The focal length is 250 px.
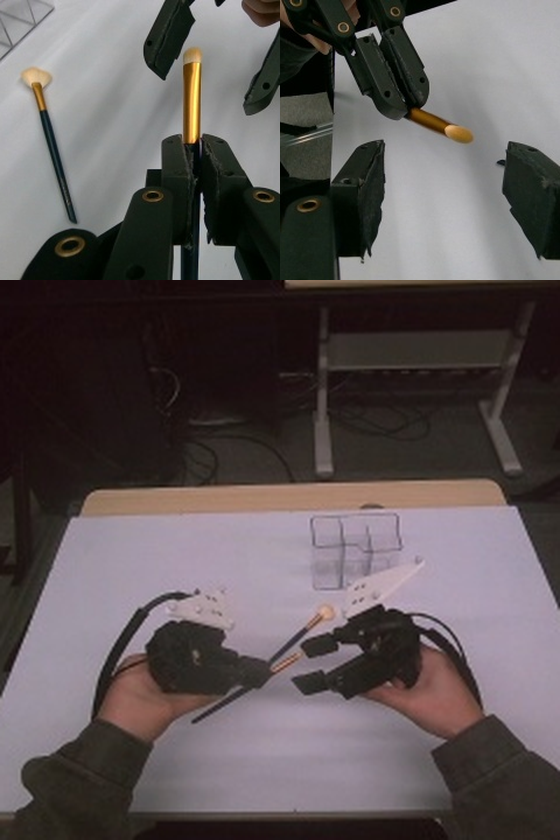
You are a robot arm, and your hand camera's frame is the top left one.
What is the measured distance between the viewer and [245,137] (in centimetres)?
25.8

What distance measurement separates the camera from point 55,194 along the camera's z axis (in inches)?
8.64

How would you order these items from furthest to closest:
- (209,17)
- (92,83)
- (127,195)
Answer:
1. (209,17)
2. (92,83)
3. (127,195)

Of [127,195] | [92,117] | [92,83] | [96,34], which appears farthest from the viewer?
[96,34]

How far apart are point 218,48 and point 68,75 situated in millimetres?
188

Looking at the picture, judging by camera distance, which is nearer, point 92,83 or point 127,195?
point 127,195

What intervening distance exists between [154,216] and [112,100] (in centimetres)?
21.7

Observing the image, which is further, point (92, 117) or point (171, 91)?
point (171, 91)

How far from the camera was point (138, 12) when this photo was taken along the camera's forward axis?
0.340 m

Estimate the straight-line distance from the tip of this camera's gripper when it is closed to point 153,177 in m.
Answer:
0.030

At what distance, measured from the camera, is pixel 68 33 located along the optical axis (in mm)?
312

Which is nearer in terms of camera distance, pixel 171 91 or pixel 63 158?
pixel 63 158

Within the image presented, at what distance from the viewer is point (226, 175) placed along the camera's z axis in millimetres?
75

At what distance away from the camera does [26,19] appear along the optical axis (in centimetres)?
30.6

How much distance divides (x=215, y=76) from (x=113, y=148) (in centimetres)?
15.1

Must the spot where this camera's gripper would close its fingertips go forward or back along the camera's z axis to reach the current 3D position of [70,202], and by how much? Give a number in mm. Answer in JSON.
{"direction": "forward", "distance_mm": 101}

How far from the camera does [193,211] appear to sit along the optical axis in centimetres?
8.5

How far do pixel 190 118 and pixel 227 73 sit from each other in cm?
23.7

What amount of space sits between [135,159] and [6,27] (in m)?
0.207

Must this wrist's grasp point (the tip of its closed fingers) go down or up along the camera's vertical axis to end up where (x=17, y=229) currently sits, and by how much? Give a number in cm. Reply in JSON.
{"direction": "down", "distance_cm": 6.1}

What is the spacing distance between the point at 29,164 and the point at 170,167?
0.184 metres

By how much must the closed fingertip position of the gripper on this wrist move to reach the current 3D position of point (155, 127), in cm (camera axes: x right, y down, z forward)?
(-0.7, -2.0, 14.4)

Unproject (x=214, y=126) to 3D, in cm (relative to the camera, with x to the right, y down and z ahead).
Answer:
(7.9, -1.4, 26.2)

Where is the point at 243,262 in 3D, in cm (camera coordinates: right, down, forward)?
(2.8, 3.4, 6.6)

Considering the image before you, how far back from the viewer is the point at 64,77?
0.914 feet

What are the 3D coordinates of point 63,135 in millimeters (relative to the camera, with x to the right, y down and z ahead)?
(-70, -4, 245)

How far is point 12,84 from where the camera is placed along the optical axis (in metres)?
0.270
